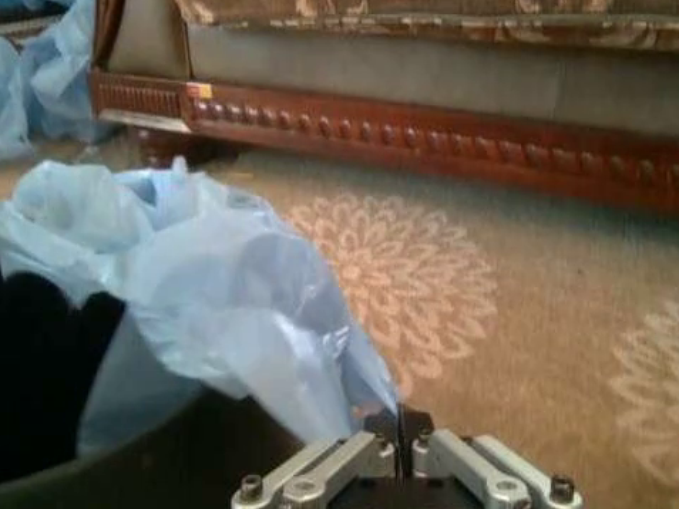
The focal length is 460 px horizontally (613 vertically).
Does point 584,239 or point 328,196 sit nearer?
point 584,239

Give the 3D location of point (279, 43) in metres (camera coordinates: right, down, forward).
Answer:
(-0.102, -0.275, 0.822)

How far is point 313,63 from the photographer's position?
812 mm

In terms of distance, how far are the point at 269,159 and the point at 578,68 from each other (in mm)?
653

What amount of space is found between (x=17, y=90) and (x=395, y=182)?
2.788 feet

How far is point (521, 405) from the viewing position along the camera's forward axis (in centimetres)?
52.7

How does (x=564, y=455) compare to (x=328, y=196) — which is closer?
(x=564, y=455)

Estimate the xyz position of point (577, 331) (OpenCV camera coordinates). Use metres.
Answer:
(0.324, 0.079, 0.610)

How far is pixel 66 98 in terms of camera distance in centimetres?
112.3

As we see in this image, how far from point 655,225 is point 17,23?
156.3 centimetres

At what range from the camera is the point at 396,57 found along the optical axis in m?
0.751

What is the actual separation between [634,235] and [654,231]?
0.040 meters

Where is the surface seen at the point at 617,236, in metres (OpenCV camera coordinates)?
(0.478, -0.023, 0.768)

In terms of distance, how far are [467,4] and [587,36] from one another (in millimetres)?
152

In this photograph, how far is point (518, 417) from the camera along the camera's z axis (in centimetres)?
51.6

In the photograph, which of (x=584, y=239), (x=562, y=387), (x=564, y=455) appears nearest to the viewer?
(x=564, y=455)

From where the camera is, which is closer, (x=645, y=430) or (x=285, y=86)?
(x=645, y=430)

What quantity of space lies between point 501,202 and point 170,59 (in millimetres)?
671

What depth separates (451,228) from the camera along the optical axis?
81.6cm

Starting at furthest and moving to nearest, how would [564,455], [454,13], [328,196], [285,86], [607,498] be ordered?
[328,196], [285,86], [454,13], [564,455], [607,498]

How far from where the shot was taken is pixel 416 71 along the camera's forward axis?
29.39 inches

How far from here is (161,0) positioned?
872mm

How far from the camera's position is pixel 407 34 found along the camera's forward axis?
67.0 centimetres
